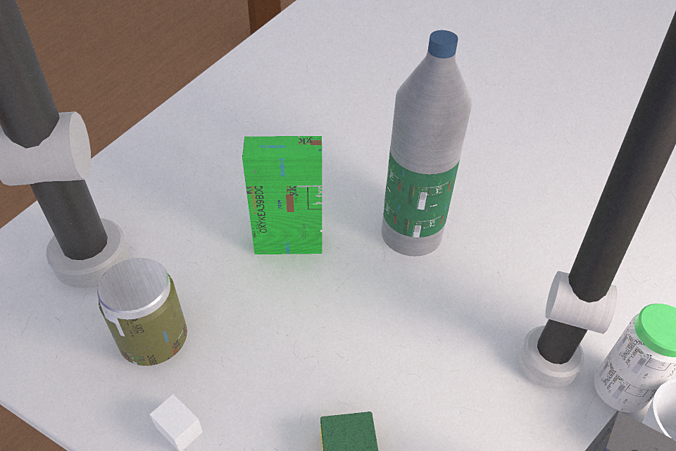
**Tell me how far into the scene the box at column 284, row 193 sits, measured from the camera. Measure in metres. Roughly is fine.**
0.75 m

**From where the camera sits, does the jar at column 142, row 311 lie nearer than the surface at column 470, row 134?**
Yes

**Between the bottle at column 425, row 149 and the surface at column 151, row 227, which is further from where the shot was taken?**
The surface at column 151, row 227

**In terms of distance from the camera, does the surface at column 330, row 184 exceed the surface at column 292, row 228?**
Yes

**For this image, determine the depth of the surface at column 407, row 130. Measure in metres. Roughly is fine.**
0.69 m

